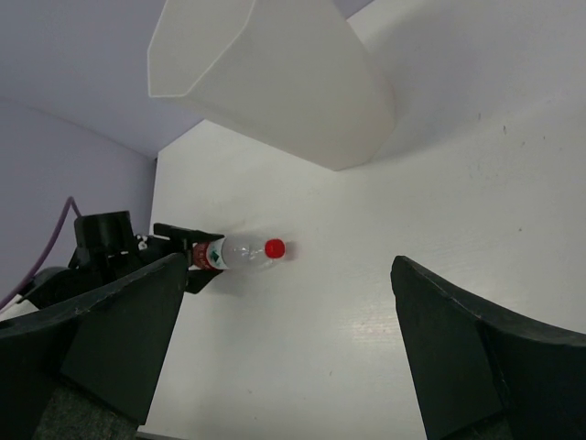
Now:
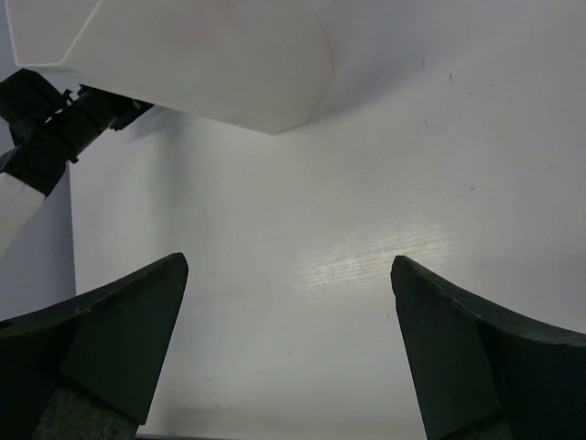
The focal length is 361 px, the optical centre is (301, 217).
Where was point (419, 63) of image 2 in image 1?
[475, 115]
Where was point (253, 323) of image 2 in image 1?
[299, 341]
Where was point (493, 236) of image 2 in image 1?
[538, 276]
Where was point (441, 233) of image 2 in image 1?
[487, 269]
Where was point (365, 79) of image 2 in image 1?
[424, 127]
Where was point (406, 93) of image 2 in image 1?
[461, 141]
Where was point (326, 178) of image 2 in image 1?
[381, 212]
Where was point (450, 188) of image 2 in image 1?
[498, 228]
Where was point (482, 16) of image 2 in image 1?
[536, 77]
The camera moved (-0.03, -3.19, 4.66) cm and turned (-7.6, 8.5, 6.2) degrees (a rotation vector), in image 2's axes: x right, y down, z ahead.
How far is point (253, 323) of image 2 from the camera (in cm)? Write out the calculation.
Same point in image 1: (299, 341)
Lens distortion: small
With the camera's turn undone = (299, 341) rotated by (7.6, -8.5, -6.2) degrees = (257, 293)
Shift in y = 293 - 323 = -30 px
Pixels from centre = 293 - 217 = 76 px
Depth = (focal length × move down - pixels from centre × move ahead) / shift = (361 × (-3.19) - 76 × 4.66) / (-30) = (-1151.59 - 354.16) / (-30) = -1505.75 / (-30) = 50.2 cm
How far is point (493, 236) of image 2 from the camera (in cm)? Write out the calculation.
Same point in image 1: (538, 276)
Lens distortion: small
With the camera's turn undone = (538, 276) rotated by (7.6, -8.5, -6.2) degrees = (468, 204)
Shift in y = 204 - 236 = -32 px
Pixels from centre = 204 - 217 = -13 px
Depth = (focal length × move down - pixels from centre × move ahead) / shift = (361 × (-3.19) - (-13) × 4.66) / (-32) = (-1151.59 - (-60.58)) / (-32) = -1091.01 / (-32) = 34.1 cm
